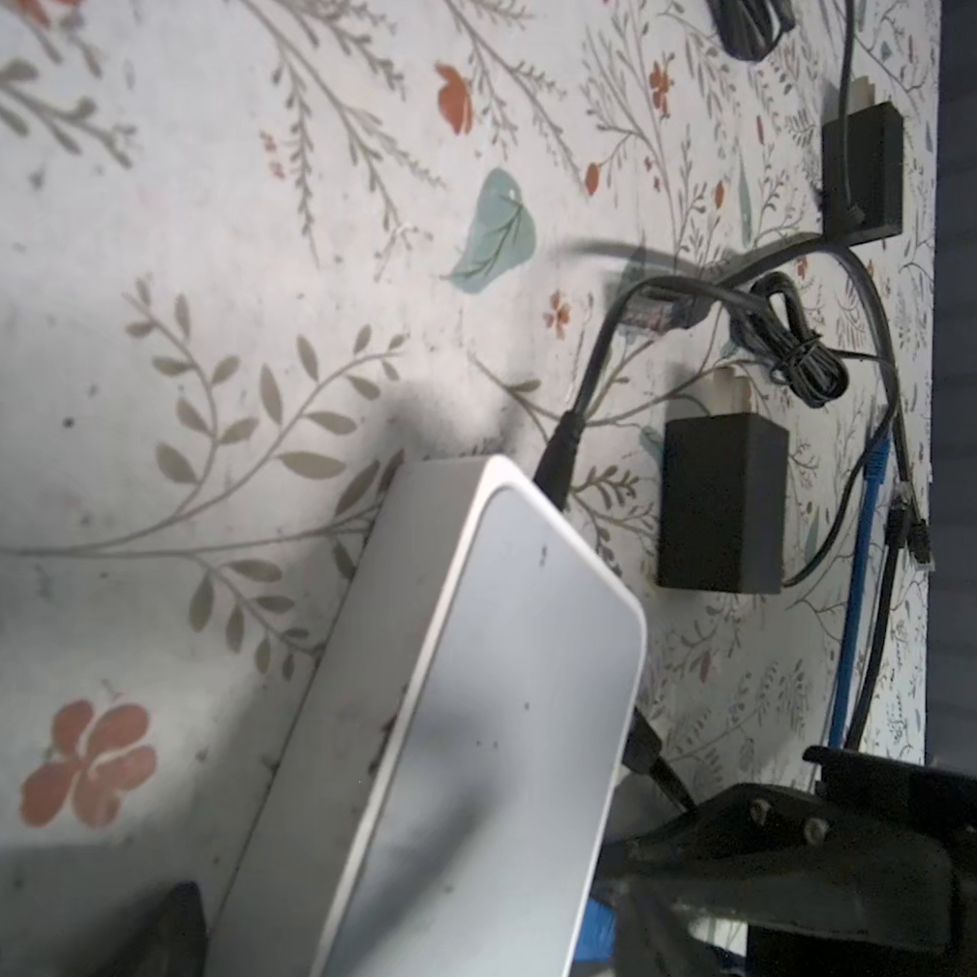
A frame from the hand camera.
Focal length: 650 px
Only counting the approach direction, the black adapter at (x=722, y=501) is forward of the fingertip plane by 0.111 meters.
The lateral shift required before the jaws line up with the black adapter at (x=722, y=501) is 0.093 meters right.
In the camera picture, the jaws need to travel toward the black adapter at (x=722, y=501) by going up.
